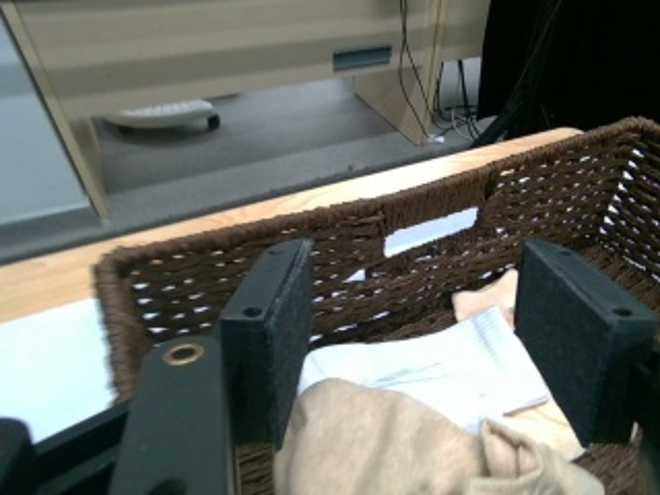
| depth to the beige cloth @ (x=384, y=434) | 8.5 in |
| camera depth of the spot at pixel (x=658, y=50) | 46.0 in |
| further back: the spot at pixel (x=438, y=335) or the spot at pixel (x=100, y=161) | the spot at pixel (x=100, y=161) |
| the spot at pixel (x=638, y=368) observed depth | 2.6 in |
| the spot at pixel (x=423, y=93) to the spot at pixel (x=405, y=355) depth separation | 54.3 in |
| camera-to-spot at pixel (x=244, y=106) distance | 82.1 in |
